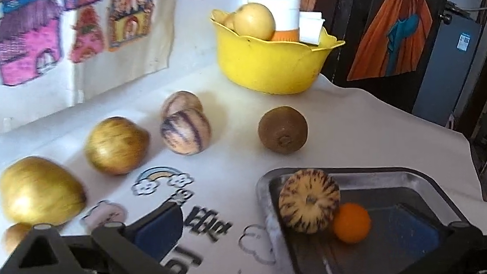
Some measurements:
Q1. To push the small orange at [352, 221] off the nearer of the photo's left and right edges, which side of it do I poke, left or right?
A1. Left.

Q2. Which way should the camera turn, right or left, for the metal tray at [332, 260] to leave the frame before whatever is at the centre of the current view does?
A2. Left.

Q3. If something struck the small orange at [352, 221] on its left as seen in the photo, would the small orange at [352, 221] move toward the middle or the edge of the frame?
A3. The edge.

